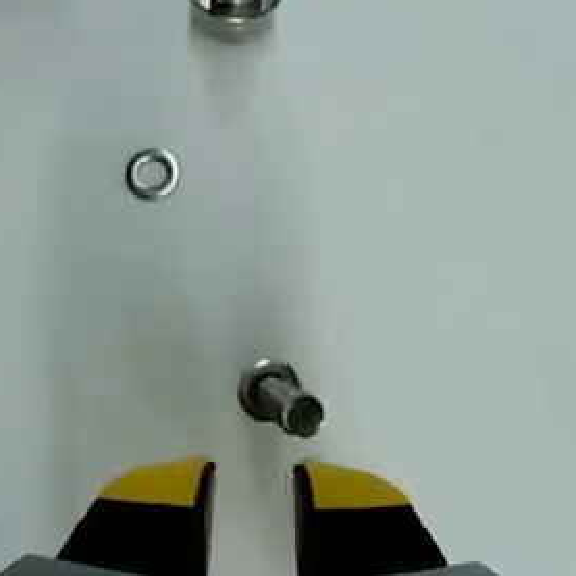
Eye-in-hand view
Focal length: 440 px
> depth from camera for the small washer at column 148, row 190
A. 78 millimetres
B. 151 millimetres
B
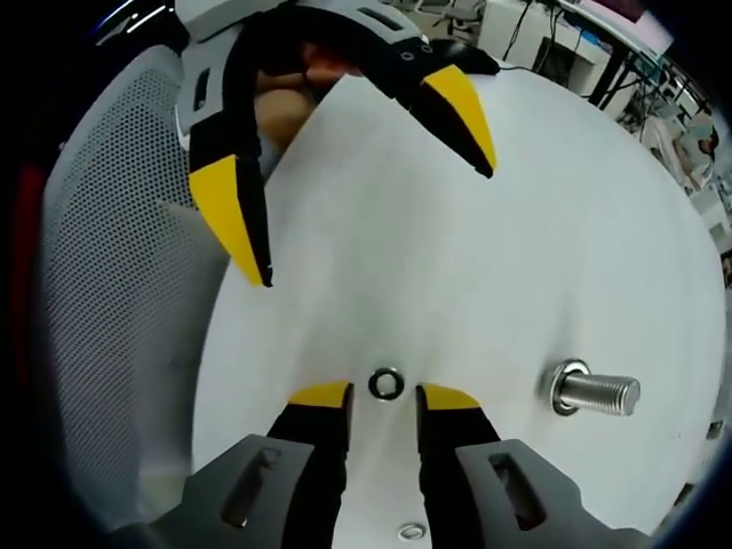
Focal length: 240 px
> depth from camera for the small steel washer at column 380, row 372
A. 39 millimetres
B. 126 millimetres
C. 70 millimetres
B
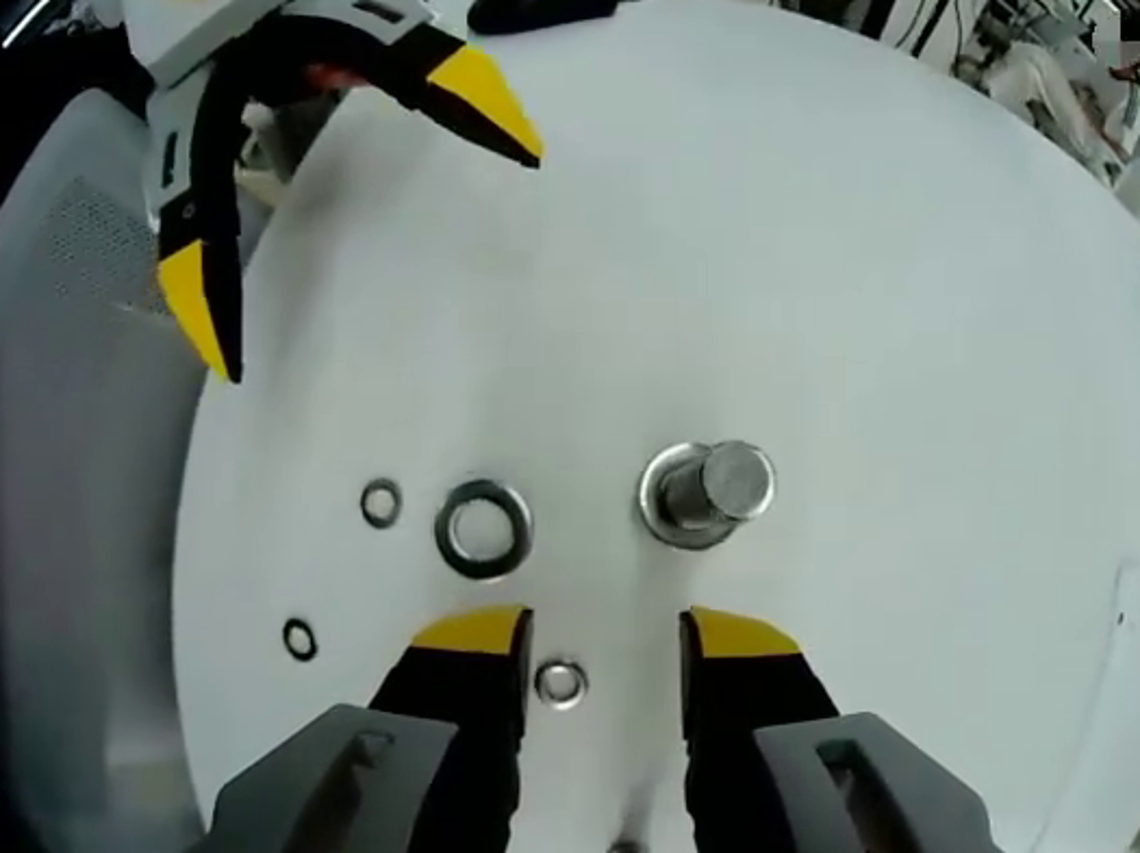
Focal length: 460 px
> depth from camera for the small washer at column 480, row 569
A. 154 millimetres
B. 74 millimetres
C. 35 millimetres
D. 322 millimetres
A
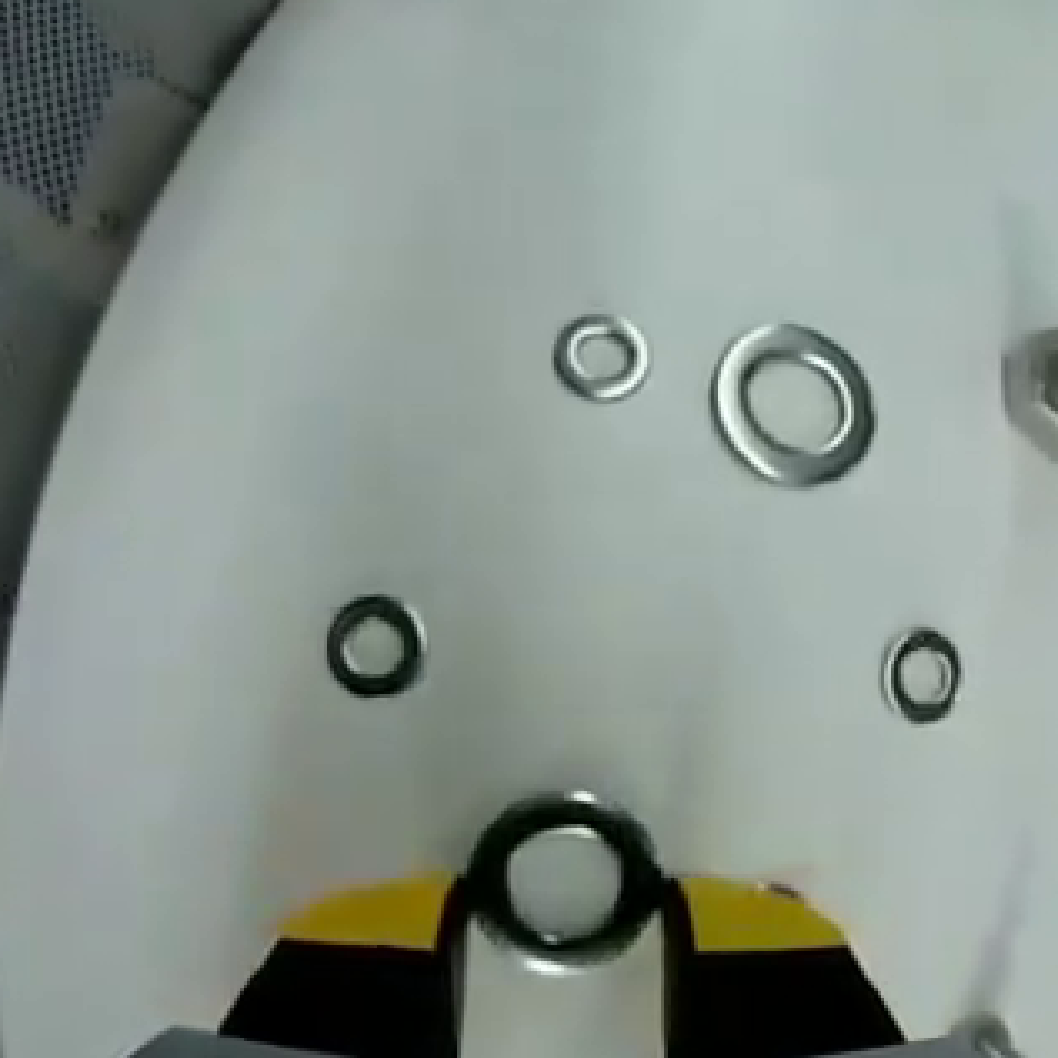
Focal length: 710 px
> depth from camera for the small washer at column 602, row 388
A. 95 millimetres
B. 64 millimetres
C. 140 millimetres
C
